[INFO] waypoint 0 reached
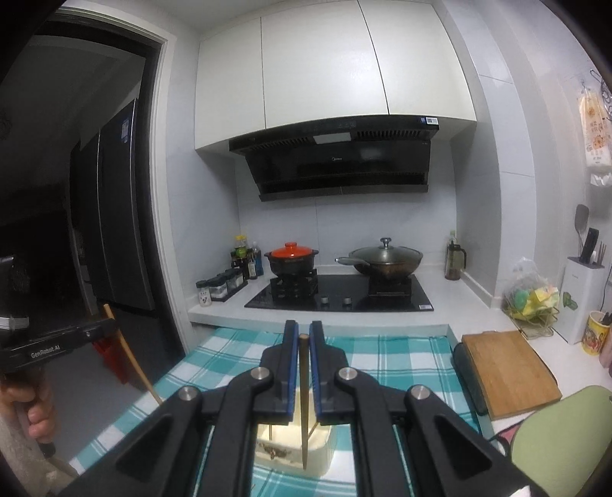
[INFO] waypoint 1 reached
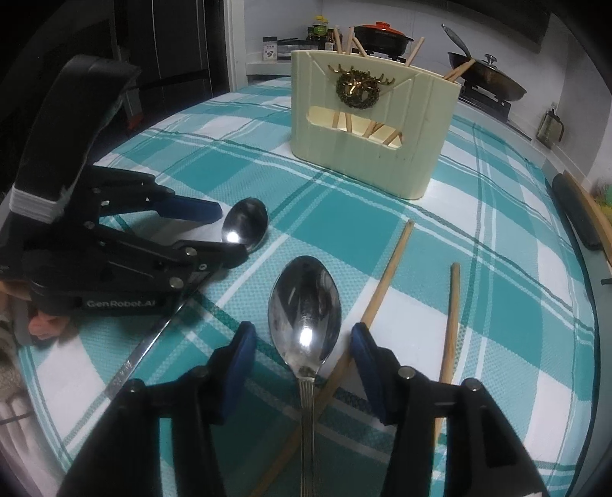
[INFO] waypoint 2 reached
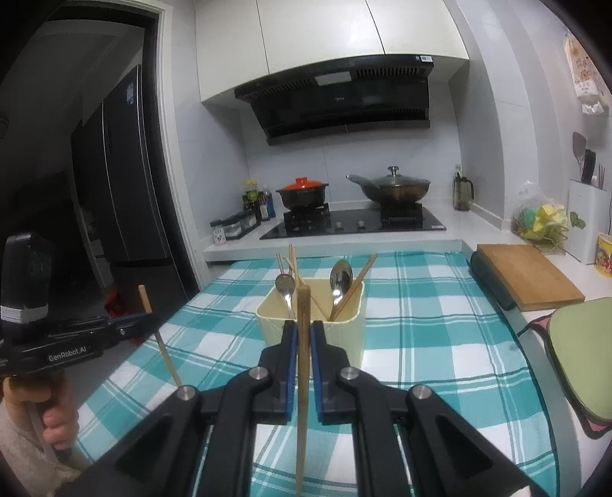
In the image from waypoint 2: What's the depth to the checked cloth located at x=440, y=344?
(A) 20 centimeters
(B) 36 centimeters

(B) 36 centimeters

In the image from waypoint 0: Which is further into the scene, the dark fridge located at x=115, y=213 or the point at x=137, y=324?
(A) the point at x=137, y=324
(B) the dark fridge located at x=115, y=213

(A) the point at x=137, y=324

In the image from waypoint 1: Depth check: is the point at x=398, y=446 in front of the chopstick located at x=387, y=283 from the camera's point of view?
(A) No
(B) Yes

(B) Yes

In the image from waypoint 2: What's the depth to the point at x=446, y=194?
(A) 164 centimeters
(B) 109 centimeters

(B) 109 centimeters

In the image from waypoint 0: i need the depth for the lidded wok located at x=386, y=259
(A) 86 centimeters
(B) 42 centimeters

(A) 86 centimeters

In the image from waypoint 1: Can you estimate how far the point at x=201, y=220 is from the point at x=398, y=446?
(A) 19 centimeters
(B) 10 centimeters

(A) 19 centimeters

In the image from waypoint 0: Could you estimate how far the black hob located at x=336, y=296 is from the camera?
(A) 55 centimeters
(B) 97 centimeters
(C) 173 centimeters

(B) 97 centimeters

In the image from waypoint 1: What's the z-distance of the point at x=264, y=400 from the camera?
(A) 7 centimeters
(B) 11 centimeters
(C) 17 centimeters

(B) 11 centimeters

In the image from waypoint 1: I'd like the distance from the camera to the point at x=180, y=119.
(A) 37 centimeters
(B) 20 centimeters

(A) 37 centimeters

